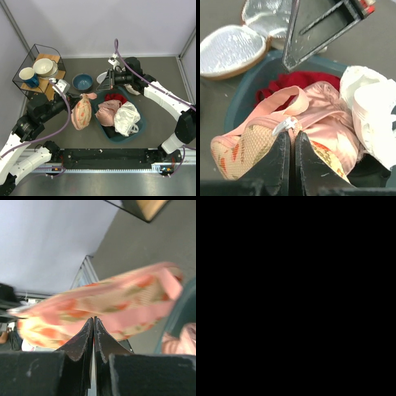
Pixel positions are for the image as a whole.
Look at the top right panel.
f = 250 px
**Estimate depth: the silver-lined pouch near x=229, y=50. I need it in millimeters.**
Its depth is about 498 mm.

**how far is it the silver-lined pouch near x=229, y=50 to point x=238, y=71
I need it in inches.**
Around 2.7 in, point to point.

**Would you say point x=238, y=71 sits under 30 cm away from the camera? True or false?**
false

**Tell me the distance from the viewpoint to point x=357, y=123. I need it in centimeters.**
It's roughly 38.0 cm from the lens.

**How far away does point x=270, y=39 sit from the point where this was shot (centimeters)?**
Roughly 51.4 cm.

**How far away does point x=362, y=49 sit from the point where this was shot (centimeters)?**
It's 64.2 cm away.

